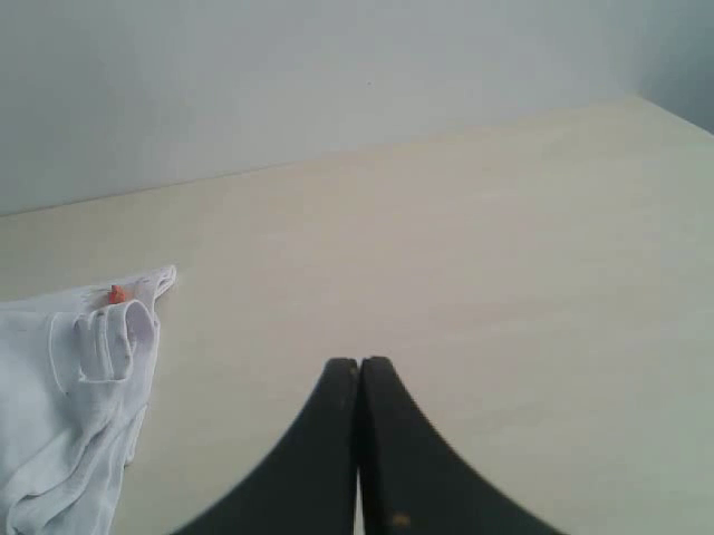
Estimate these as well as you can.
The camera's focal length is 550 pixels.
What's the z-distance of the surface at (380, 394) from the camera?
That's 98 mm.
camera to the white T-shirt near (67, 389) distance pls
I'd say 374 mm.
From this vantage point, how far off is the surface at (80, 73)?
Around 576 mm.
